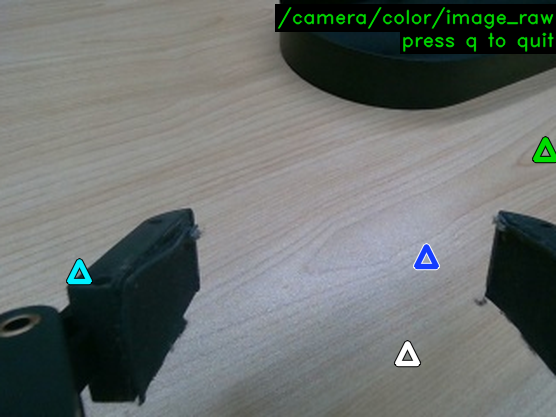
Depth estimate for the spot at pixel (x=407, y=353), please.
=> That's 12.6 cm.
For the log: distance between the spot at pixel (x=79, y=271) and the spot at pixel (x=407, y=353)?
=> roughly 12.5 cm
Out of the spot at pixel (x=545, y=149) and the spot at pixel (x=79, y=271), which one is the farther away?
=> The spot at pixel (x=545, y=149), I'd say.
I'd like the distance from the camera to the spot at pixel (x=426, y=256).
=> The depth is 15.1 cm.
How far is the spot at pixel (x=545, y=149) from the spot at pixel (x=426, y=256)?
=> Best guess: 10.5 cm.
